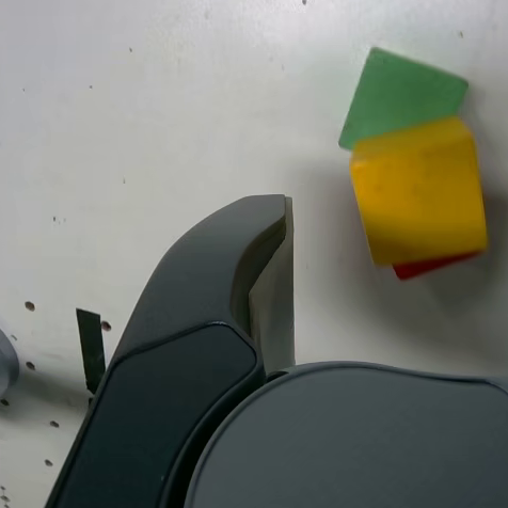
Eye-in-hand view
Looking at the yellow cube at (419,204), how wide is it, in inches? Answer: about 1.8 in
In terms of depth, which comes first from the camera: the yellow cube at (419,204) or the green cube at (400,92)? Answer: the yellow cube
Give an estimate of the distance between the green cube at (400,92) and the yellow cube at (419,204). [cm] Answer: about 6.4 cm
